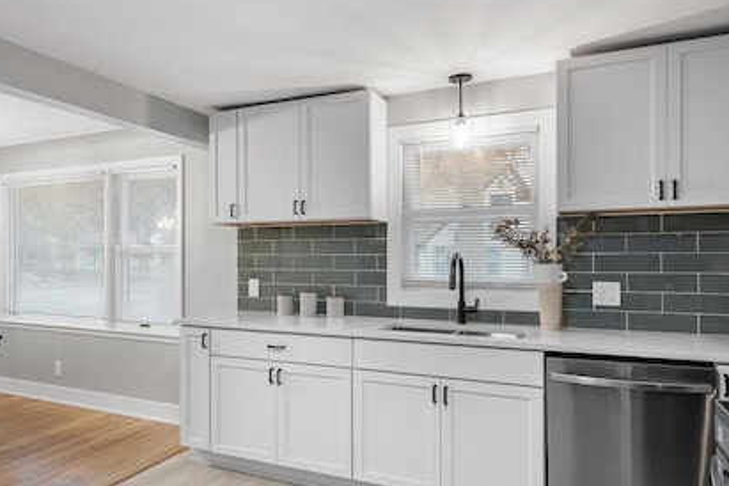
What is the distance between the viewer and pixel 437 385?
2.83 meters

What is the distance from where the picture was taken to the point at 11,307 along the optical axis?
16.5ft

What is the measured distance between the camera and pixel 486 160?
136 inches

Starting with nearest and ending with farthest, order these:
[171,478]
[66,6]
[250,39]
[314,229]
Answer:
[66,6] < [250,39] < [171,478] < [314,229]

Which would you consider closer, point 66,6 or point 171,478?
point 66,6

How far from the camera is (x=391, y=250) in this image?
3.63 meters

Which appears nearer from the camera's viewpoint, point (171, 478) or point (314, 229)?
point (171, 478)

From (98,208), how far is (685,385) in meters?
4.33

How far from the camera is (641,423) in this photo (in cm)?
250

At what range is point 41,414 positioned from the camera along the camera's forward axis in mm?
4365

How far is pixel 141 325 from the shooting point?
4472 mm

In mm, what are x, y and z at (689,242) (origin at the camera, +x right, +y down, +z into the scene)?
(1594, 2, 3009)

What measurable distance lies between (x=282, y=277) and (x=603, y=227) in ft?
6.59

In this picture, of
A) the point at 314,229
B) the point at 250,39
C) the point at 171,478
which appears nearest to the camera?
the point at 250,39

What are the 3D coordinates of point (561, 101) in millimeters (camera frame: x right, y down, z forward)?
(952, -688, 2945)

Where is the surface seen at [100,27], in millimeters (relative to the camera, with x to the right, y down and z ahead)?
(-1188, -965, 2482)

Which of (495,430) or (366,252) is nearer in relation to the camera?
(495,430)

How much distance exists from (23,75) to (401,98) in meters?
2.11

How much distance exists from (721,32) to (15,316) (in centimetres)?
560

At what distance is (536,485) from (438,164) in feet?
6.09

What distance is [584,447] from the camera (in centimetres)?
259

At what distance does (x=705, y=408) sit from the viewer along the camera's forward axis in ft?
7.96

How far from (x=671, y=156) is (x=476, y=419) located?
4.92 feet
